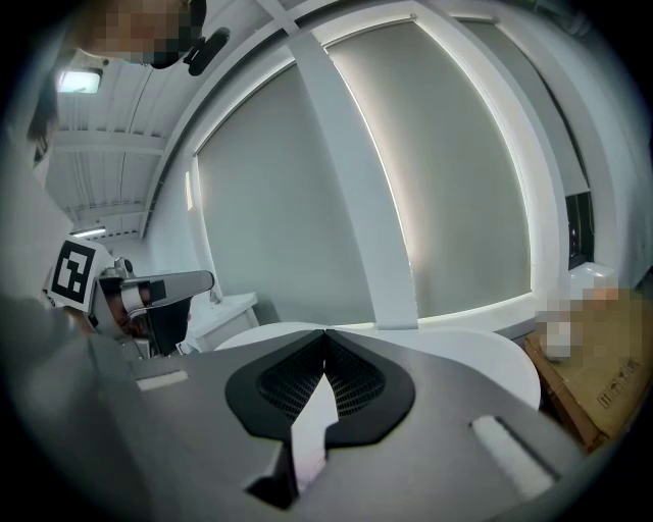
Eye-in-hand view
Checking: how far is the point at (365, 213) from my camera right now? about 0.651m
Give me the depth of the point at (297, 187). about 0.902m
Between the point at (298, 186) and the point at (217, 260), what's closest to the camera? the point at (298, 186)
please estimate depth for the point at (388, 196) about 0.596m
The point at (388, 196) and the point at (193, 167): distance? about 2.022m
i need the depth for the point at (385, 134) about 0.659m
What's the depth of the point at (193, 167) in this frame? about 1.263m
